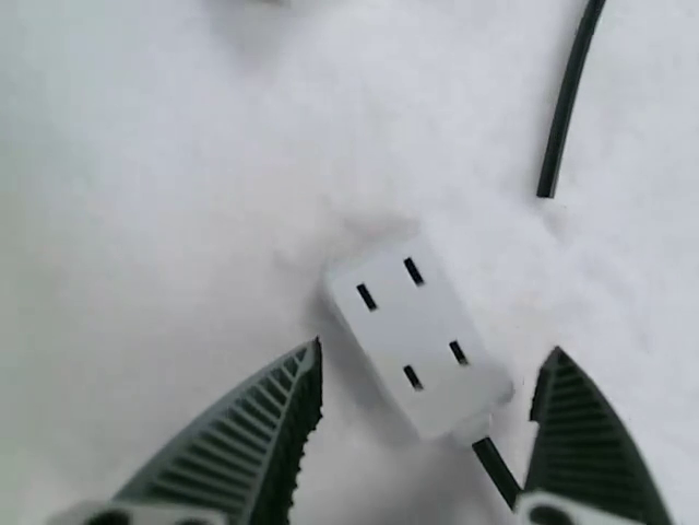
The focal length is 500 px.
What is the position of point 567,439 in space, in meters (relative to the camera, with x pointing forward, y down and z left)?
(0.091, 0.033, -0.042)

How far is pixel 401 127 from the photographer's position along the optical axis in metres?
0.119

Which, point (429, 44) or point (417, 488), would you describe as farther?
point (417, 488)

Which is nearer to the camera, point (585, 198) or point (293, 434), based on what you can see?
point (293, 434)

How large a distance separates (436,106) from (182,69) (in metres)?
0.061

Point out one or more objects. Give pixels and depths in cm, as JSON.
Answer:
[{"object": "white outlet block", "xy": [414, 334], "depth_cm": 11.6}]

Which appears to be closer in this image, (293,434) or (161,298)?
(293,434)

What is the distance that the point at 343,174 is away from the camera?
0.400 ft

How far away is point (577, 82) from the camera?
0.115 metres

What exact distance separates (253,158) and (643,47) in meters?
0.094

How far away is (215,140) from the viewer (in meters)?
0.120

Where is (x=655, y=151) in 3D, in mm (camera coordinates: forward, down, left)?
(118, -25, -75)

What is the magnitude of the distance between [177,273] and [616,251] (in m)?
0.110

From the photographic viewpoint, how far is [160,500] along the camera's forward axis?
0.080 meters

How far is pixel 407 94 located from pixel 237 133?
42 mm

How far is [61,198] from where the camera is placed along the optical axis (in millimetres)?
124

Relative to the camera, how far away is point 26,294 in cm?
12.9

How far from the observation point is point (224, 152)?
0.120 meters
